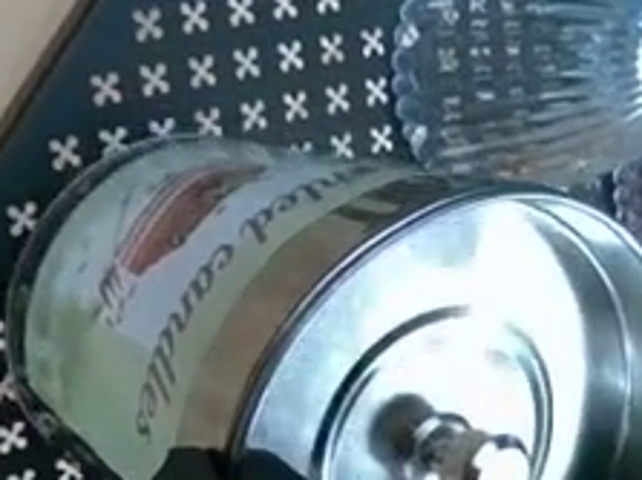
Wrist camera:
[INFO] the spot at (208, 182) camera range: 15 centimeters
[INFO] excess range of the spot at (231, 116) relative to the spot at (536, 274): 8 centimeters
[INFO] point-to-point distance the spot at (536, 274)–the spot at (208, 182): 5 centimeters
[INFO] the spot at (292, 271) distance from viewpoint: 11 centimeters
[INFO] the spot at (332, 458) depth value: 12 centimeters
